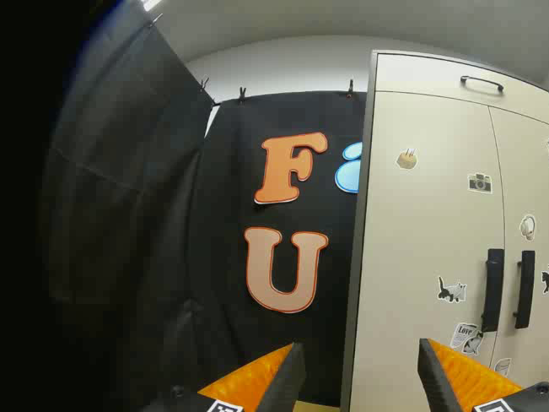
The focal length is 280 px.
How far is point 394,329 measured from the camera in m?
0.402

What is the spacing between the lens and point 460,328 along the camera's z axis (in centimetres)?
36.1

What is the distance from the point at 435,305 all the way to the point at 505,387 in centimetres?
41.2

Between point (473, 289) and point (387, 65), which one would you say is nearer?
point (473, 289)

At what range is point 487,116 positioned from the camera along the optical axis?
0.444 metres

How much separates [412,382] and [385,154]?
0.521 m

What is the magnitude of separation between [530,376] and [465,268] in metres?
0.377

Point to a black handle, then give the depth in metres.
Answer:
(481,83), 0.468 metres

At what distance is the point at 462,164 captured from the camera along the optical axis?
0.439 metres

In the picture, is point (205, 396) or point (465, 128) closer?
point (205, 396)

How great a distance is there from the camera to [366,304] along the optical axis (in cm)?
42.9

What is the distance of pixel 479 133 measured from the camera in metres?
0.442

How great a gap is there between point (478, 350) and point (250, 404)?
20.57 inches

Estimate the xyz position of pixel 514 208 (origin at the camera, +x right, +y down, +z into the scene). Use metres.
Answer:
(0.471, -0.006, 0.383)

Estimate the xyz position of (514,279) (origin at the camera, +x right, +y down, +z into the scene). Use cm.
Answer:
(45.2, 15.9, 34.9)

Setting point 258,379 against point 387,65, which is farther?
point 387,65

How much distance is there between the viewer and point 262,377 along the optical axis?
99 millimetres

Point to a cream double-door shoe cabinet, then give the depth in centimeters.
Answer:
(444, 257), 40.8 centimeters

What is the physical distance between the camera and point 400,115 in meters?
0.508
